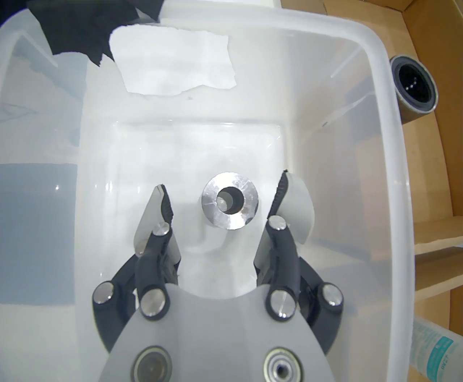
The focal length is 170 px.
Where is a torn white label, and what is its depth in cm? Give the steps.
Position in the image: (173, 62)
Endpoints: (114, 60), (230, 60)
Apparent span = 230 - 114 = 116 px
Real span: about 7.0 cm
Depth = focal length * real span / apparent span = 170 * 7.0 / 116 = 10.3 cm
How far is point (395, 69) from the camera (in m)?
0.12
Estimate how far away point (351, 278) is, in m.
0.10
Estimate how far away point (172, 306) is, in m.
0.06
